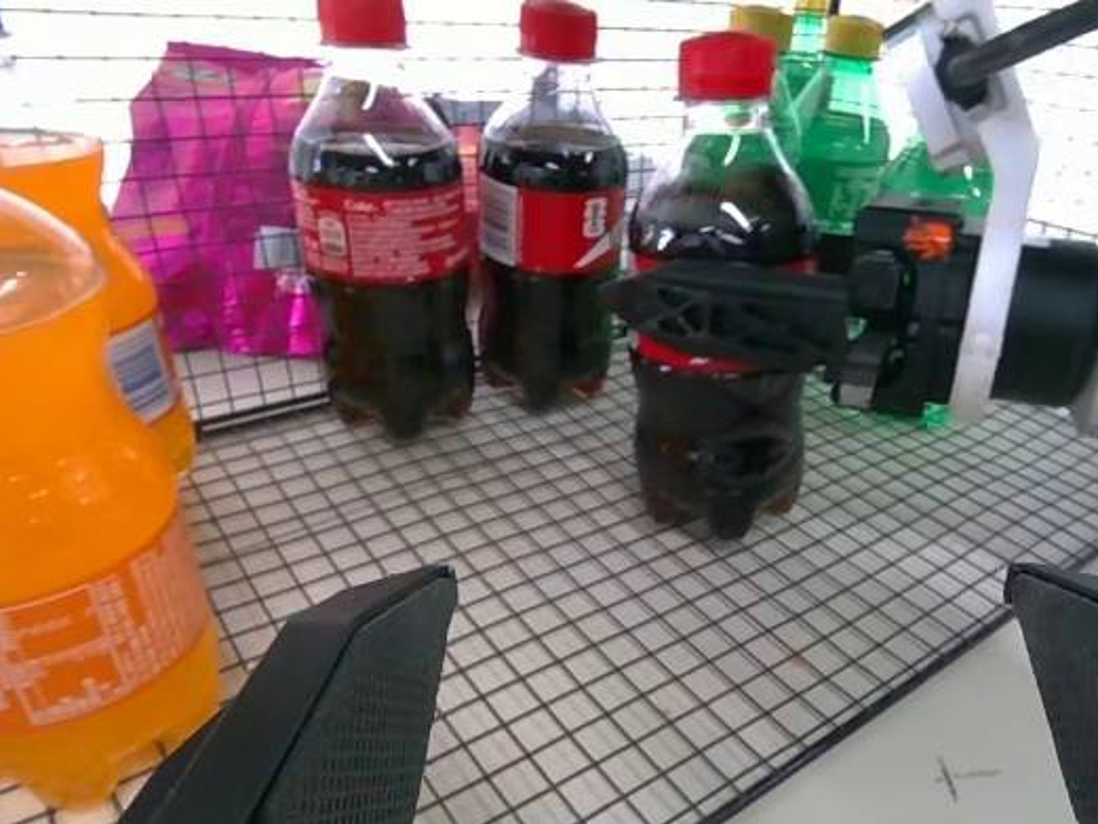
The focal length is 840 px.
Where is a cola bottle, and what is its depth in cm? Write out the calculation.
Pixel: (553, 157)
Opposite edges: (479, 204), (622, 204)
Apparent size = 622 - 479 = 143 px
Real size ≈ 5.5 cm
Distance = focal length · real size / apparent size = 840 · 5.5 / 143 = 32.3 cm
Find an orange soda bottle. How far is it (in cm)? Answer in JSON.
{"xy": [97, 616], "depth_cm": 17.0}
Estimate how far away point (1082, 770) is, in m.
0.088
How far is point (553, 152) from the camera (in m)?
0.306
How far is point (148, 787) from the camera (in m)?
0.062
